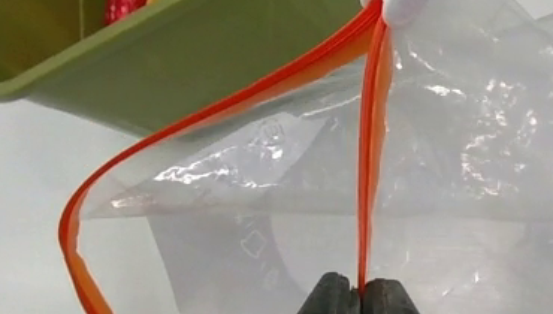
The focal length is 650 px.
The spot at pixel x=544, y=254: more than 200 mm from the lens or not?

yes

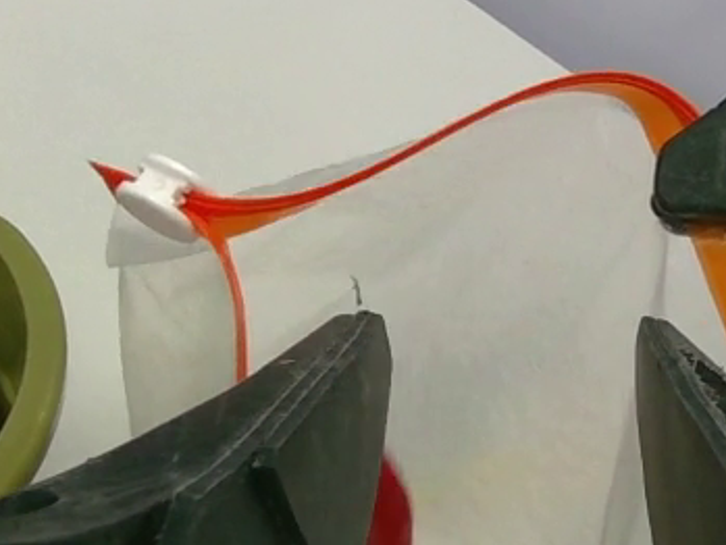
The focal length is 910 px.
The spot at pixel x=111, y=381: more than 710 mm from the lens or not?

no

